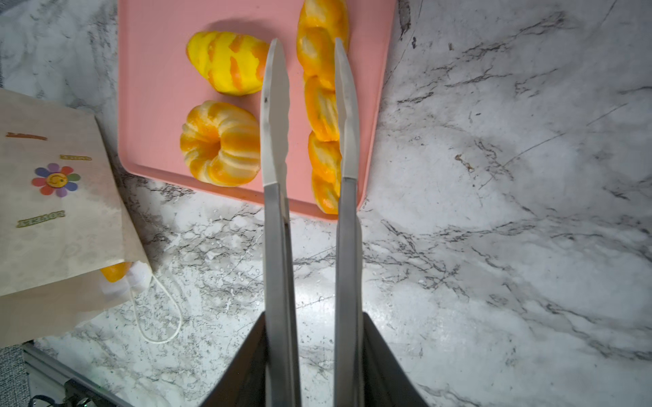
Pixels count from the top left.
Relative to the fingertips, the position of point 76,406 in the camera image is lower.
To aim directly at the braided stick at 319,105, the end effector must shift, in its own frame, up.
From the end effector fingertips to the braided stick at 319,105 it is 17 centimetres.
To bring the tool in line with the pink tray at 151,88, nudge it left.
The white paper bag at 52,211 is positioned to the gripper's left.
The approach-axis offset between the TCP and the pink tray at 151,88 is 30 centimetres.
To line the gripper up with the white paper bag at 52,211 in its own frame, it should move 32 centimetres to the left and 5 centimetres down.
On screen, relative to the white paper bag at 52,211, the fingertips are lower.
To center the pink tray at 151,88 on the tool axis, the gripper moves 23 centimetres to the left and 7 centimetres up.
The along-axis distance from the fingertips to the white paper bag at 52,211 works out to 18 centimetres.
